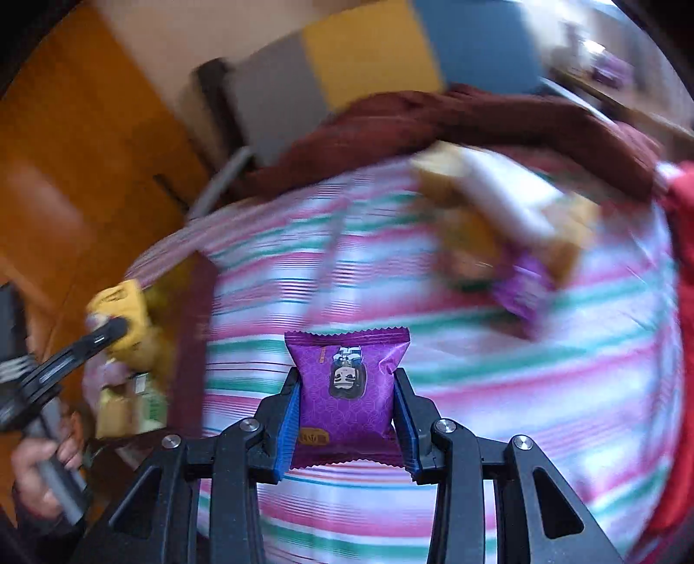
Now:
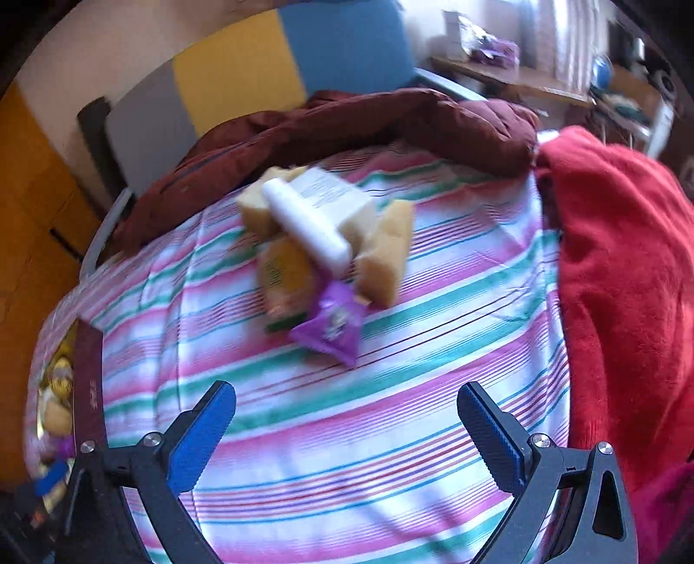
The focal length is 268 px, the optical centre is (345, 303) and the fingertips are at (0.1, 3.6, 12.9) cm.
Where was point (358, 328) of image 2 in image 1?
[543, 301]
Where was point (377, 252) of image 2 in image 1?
[569, 237]
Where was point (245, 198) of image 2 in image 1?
[425, 164]
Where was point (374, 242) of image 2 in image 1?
[565, 227]
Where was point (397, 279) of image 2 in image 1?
[572, 266]
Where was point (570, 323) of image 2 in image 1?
[687, 341]
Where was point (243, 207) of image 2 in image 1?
[424, 171]
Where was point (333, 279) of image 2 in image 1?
[525, 252]
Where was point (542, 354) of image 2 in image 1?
[664, 363]
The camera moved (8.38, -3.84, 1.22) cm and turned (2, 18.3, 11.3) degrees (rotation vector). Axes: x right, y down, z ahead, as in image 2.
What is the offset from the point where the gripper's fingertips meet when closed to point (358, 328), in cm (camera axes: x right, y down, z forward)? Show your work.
In image 1: (543, 301)
Lens distortion: too large to triangulate
Depth by eye ≈ 20.2 cm
Right of the camera = (x - centre x) × depth / focal length = (358 - 345) × 20.2 / 268 = 1.0 cm
Down from the camera = (y - centre y) × depth / focal length = (328 - 303) × 20.2 / 268 = 1.9 cm
From the fingertips = (right, down, depth) - fingertips = (1.0, 1.9, 20.2) - (0.1, 3.6, 12.9) = (0.9, -1.7, 7.3) cm
Between the fingers? no
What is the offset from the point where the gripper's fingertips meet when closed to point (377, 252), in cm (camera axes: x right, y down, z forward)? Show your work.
In image 1: (569, 237)
Lens distortion: too large to triangulate
Depth by eye ≈ 17.8 cm
Right of the camera = (x - centre x) × depth / focal length = (377 - 345) × 17.8 / 268 = 2.1 cm
Down from the camera = (y - centre y) × depth / focal length = (252 - 303) × 17.8 / 268 = -3.4 cm
From the fingertips = (right, down, depth) - fingertips = (2.1, -3.4, 17.8) - (0.1, 3.6, 12.9) = (2.0, -7.0, 4.9) cm
Between the fingers? no
